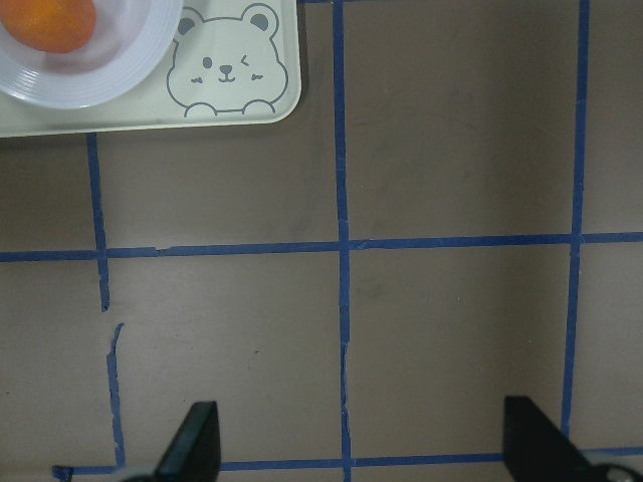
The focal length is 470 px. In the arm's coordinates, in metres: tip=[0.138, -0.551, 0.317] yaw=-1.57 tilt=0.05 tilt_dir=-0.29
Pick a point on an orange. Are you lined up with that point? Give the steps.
Orange: at (50, 20)
Where the gripper would land: (332, 276)
Gap right in the picture: about -0.237 m
Gap up in the picture: about 0.234 m
Picture right, in the arm's axes = (cos(yaw), sin(yaw)) = (cos(-1.57), sin(-1.57)) = (0.001, -1.000)
Picture up, in the arm's axes = (-sin(yaw), cos(yaw)) = (1.000, 0.001)
Move = gap right * picture right + gap up * picture up = -0.237 * (0.001, -1.000) + 0.234 * (1.000, 0.001) = (0.234, 0.237) m
Goal = tip + move = (0.138, -0.551) + (0.234, 0.237) = (0.372, -0.314) m
Length of the move = sqrt(0.234^2 + 0.237^2) = 0.333 m
Lined up (within 0.02 m)? 0.333 >= 0.02, so no
